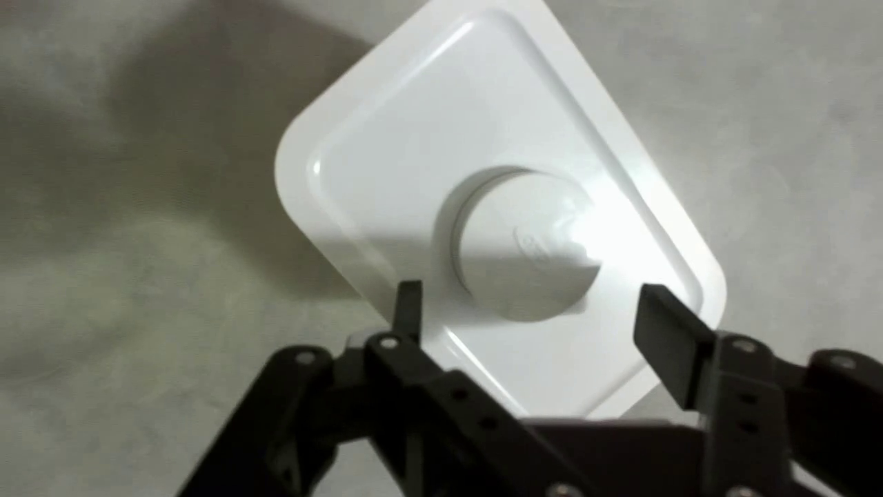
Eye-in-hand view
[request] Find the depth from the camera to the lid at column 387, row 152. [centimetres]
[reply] About 16.1 cm from the camera.
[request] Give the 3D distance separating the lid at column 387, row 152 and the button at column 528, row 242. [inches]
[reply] Straight line: 2.1 in.
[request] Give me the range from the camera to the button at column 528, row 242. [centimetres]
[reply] Close to 16.3 cm.
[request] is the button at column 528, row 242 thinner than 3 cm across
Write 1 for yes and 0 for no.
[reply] 0
